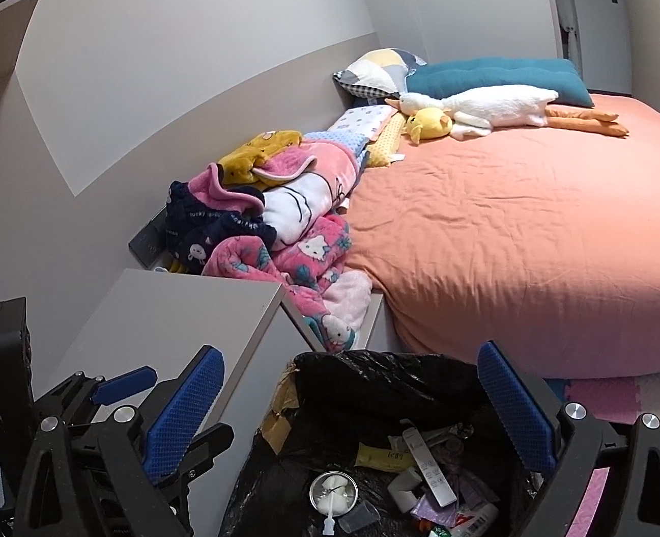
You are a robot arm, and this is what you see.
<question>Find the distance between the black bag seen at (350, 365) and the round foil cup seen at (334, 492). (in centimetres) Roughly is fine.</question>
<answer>About 24 cm</answer>
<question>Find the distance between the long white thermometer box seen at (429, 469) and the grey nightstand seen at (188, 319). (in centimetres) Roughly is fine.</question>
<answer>About 42 cm</answer>
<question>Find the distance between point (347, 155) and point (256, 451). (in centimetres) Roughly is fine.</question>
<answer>About 90 cm</answer>
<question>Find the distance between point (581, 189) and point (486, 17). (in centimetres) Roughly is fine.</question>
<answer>About 204 cm</answer>
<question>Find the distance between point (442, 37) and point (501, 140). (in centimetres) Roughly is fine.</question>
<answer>About 163 cm</answer>
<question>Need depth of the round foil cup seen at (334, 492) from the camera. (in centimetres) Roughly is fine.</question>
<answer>About 42 cm</answer>
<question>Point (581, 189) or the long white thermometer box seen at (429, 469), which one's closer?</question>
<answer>The long white thermometer box seen at (429, 469)</answer>
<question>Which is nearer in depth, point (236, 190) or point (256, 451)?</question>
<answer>Point (256, 451)</answer>
